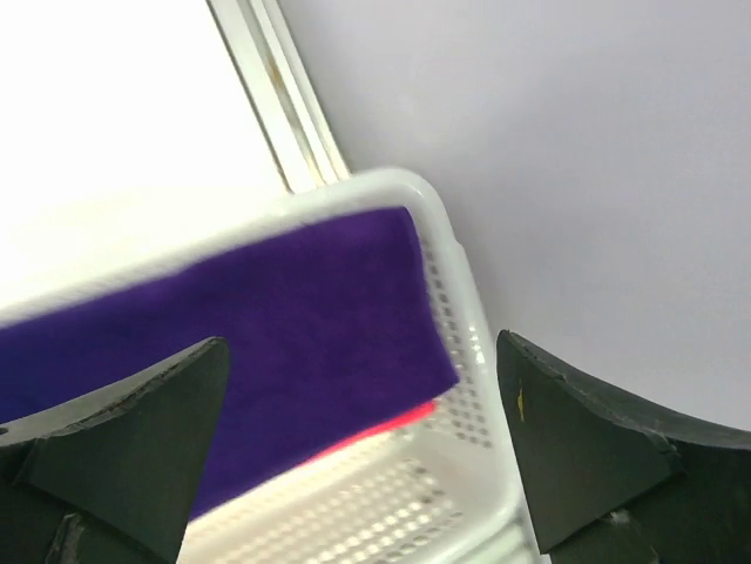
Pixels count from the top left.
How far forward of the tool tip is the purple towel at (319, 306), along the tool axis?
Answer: Still 4 inches.
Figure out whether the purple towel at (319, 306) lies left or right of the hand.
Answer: Confirmed: left.
